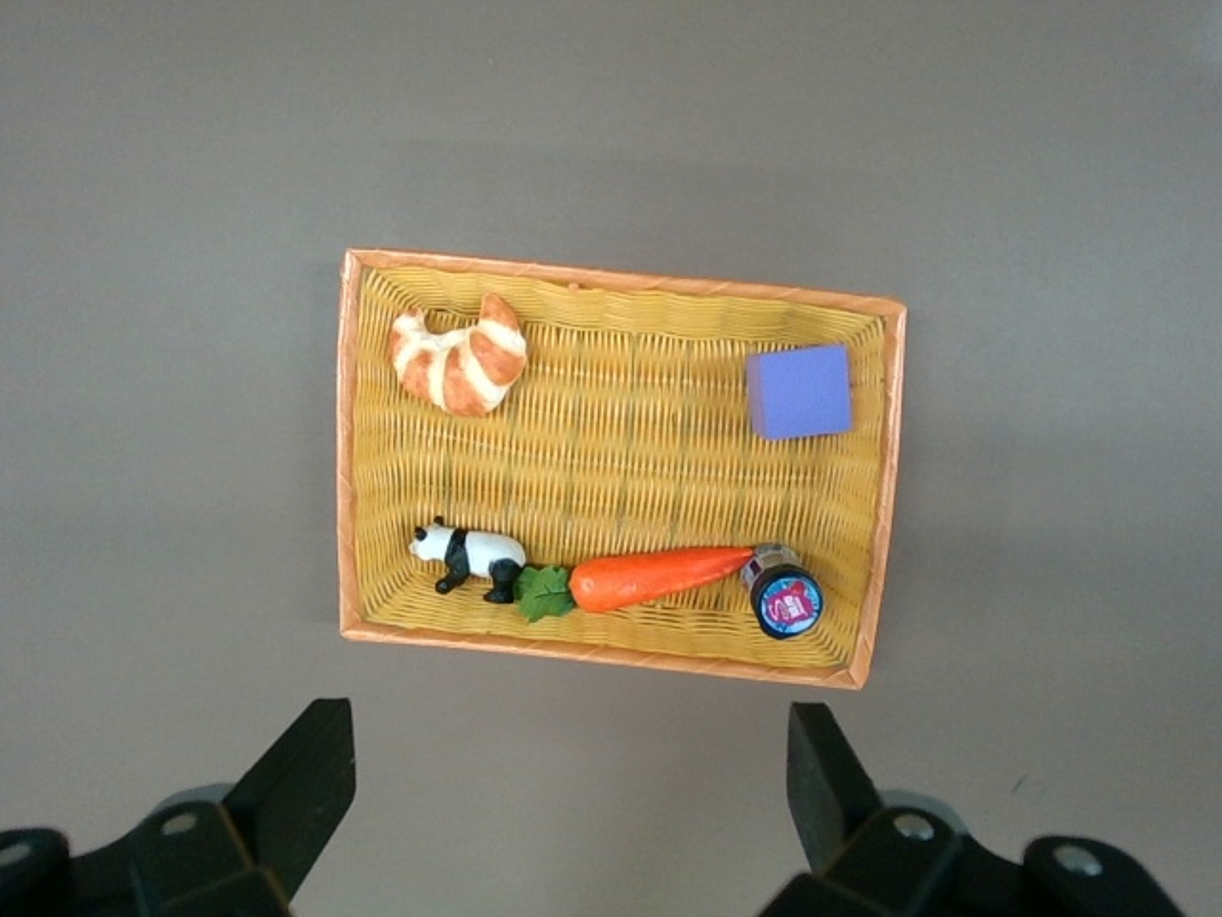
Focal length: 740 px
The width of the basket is 27.8 centimetres.
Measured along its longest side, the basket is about 39.6 centimetres.
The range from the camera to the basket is 58.5 centimetres.
